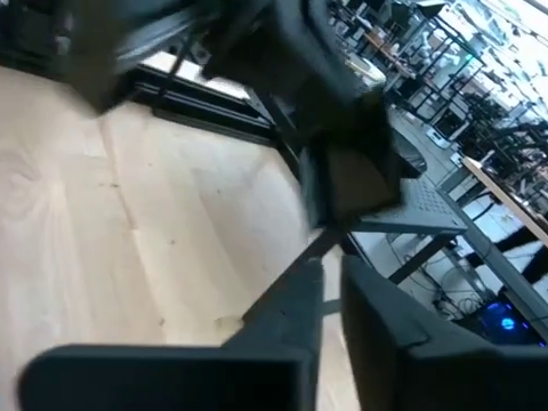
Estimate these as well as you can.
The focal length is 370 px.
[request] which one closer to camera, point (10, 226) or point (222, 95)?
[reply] point (10, 226)
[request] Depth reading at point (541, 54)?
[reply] 384.0 cm
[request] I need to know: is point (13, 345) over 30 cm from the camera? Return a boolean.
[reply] false
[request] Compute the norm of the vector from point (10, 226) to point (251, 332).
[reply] 28.3 cm
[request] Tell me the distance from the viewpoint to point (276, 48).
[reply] 17.3 cm
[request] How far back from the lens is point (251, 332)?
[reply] 6.2 cm
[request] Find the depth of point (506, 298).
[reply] 206.3 cm
